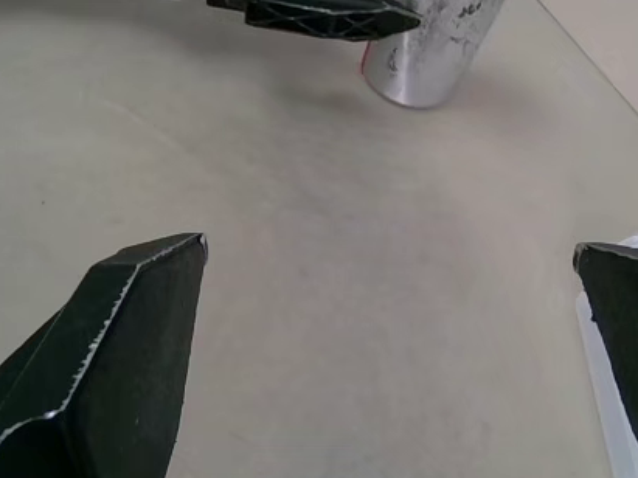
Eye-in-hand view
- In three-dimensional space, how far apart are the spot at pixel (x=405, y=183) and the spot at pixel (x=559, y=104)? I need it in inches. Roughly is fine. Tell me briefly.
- I'd say 6 inches.
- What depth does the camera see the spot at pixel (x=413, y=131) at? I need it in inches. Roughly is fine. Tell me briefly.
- Looks like 13 inches.
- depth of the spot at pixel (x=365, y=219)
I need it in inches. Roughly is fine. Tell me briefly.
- Somewhere near 11 inches.
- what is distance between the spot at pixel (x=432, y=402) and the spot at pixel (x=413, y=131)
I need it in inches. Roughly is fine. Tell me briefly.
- Just about 6 inches.
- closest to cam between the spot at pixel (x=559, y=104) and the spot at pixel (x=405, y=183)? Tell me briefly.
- That would be the spot at pixel (x=405, y=183).
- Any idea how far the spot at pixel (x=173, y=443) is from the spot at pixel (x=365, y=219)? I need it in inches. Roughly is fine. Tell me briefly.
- Around 8 inches, point to point.
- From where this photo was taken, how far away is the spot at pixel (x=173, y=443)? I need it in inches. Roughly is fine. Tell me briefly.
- Looks like 4 inches.
